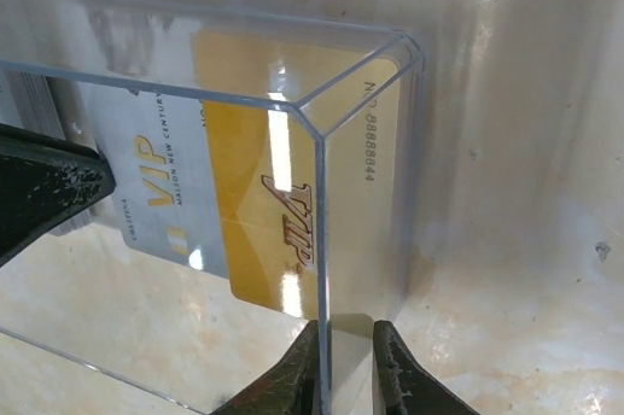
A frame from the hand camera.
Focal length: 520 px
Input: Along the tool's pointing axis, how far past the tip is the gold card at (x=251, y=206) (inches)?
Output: 1.2
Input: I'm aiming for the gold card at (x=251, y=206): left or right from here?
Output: left
